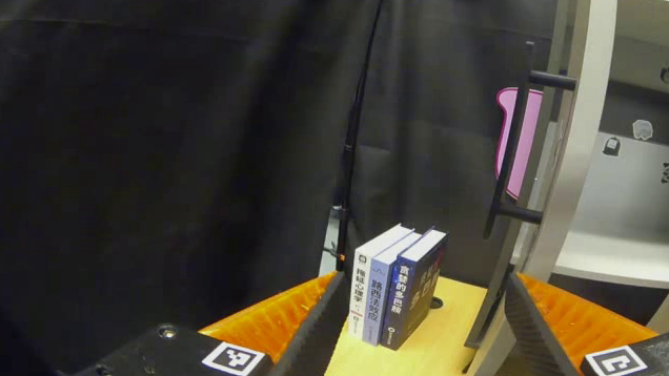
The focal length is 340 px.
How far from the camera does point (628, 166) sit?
1.530ft

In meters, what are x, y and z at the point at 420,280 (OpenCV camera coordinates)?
(0.146, 0.198, 0.586)

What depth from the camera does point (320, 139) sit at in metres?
0.69

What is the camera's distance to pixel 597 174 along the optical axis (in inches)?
20.10

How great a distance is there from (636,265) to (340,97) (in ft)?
2.08

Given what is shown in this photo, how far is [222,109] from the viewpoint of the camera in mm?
501

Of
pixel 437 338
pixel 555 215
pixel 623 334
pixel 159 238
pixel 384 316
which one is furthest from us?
pixel 437 338

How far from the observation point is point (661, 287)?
0.27 m

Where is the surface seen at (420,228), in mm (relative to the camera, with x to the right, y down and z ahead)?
(213, 121, 834)

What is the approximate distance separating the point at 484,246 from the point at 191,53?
2.487ft

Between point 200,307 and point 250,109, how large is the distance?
1.555 ft

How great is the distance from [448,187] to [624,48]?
0.53 m

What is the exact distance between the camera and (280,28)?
48.8 cm

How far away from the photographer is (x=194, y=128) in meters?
0.48

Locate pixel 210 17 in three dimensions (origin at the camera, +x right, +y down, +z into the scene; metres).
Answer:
(-0.196, -0.256, 0.402)

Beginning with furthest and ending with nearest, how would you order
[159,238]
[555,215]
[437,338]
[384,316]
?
1. [437,338]
2. [384,316]
3. [159,238]
4. [555,215]

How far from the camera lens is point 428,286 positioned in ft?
2.14

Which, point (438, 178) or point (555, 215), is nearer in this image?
point (555, 215)

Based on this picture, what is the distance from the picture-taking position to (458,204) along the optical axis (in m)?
0.75

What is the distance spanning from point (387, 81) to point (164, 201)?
522 millimetres

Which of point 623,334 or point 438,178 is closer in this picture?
point 623,334

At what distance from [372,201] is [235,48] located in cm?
51.3

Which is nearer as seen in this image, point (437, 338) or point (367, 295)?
point (367, 295)
